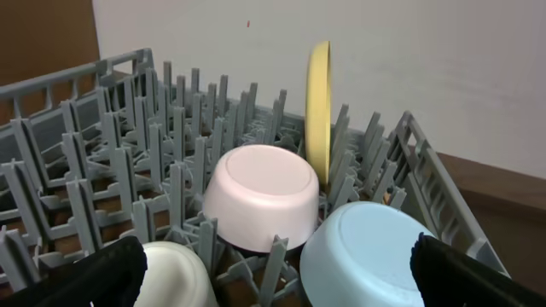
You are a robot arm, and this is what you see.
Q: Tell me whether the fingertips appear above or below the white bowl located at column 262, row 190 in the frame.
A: below
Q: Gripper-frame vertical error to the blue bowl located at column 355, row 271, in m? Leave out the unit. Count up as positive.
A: -0.076
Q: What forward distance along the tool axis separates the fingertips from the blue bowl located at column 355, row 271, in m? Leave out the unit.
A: 0.057
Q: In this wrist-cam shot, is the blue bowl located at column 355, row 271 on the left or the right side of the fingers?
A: right
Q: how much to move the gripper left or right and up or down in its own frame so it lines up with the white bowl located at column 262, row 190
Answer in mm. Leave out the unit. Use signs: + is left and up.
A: [10, -58]
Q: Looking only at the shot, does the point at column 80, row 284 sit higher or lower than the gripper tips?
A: lower
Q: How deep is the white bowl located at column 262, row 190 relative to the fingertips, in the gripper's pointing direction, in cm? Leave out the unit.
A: 12.6
